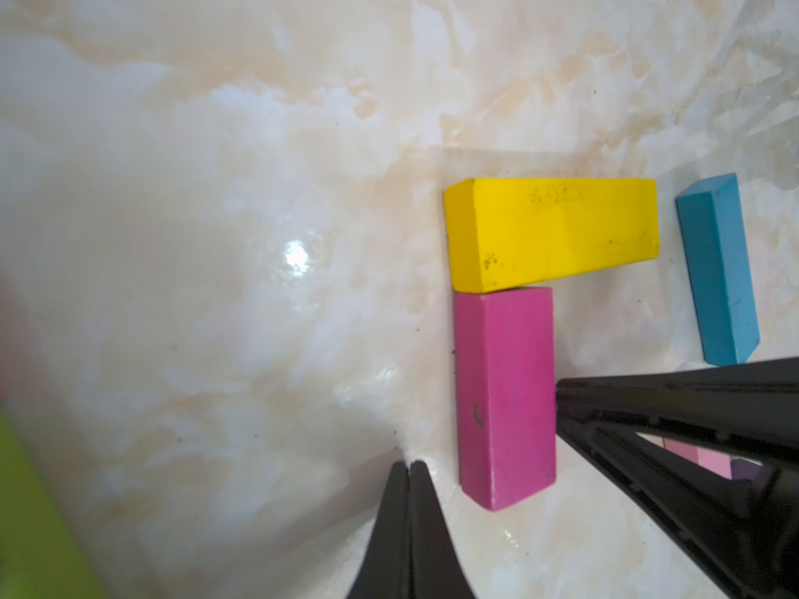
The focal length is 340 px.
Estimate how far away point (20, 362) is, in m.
0.06
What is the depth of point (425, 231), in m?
0.10
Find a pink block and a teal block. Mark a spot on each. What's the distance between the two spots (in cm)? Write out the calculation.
Pink block: at (503, 323), depth ≈ 9.5 cm
Teal block: at (710, 202), depth ≈ 15.4 cm
Offset across the image ≈ 12.1 cm
Depth offset = 15.4 - 9.5 = 5.9 cm
Distance = √(offset across the image² + depth offset²) = √(12.1² + 5.9²) = 13.5 cm
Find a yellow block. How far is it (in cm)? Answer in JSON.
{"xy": [530, 229], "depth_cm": 9.8}
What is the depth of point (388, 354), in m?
0.10
